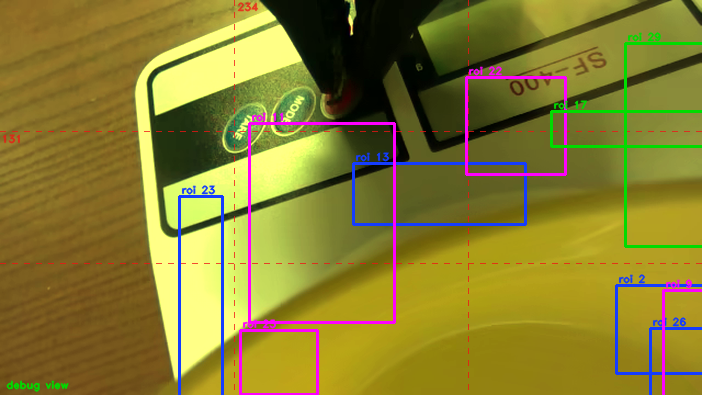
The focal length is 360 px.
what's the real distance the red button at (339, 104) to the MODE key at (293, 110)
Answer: 1.3 cm.
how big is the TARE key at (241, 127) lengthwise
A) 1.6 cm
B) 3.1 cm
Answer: A
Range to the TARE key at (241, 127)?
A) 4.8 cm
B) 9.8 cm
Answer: B
